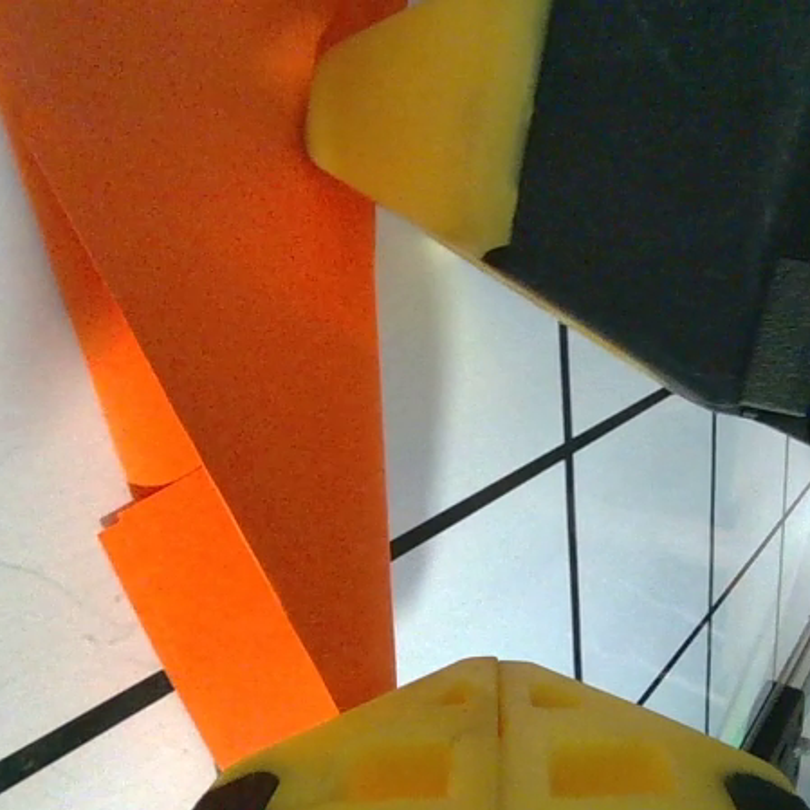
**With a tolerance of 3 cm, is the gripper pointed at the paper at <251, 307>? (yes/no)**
no

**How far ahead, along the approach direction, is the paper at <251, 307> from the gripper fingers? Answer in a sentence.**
In the pointing direction, the distance still to close between the jaws and the paper at <251, 307> is 2.5 cm.

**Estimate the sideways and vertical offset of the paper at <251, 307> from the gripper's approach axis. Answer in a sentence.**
The in-plane displacement from the gripper axis to the paper at <251, 307> amounts to 3.3 cm left and 4.5 cm up.

